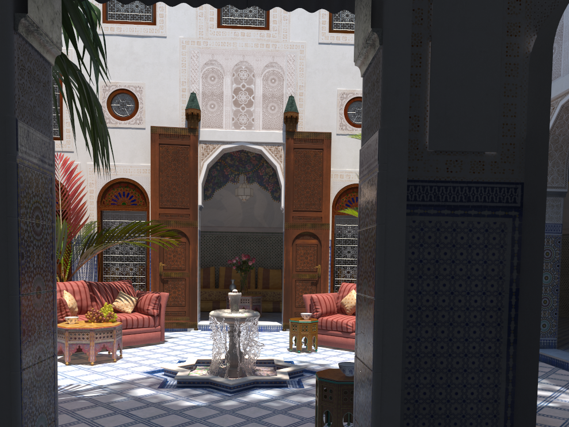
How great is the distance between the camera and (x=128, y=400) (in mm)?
3049

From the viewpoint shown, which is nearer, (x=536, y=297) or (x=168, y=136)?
(x=536, y=297)

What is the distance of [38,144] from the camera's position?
1680 mm

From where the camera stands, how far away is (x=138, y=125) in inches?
255

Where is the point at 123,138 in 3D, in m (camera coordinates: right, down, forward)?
(-1.99, -0.91, 6.46)

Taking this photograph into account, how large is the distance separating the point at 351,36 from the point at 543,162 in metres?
5.36

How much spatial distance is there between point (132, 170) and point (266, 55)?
220 centimetres

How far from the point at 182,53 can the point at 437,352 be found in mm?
5674

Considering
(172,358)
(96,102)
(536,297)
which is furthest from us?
(172,358)

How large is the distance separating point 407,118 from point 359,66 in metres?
0.38

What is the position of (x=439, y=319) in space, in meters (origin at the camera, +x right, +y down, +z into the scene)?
(0.57, 0.39, 1.83)

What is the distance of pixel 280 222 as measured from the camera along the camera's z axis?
8.79m

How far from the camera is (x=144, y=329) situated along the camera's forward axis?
5.14 m

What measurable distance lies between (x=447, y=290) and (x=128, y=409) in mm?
2031

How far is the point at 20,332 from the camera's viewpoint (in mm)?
1476

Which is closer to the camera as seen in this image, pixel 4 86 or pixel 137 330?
pixel 4 86

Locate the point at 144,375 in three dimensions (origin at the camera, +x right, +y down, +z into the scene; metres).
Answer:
(-1.09, 1.24, 3.76)

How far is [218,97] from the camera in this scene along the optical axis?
6.57 metres

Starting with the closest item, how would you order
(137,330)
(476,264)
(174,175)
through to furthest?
1. (476,264)
2. (137,330)
3. (174,175)

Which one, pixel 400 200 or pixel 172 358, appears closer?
pixel 400 200

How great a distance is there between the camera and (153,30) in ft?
21.6

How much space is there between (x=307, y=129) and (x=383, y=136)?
200 inches

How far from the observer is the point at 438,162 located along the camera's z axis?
74.1 inches
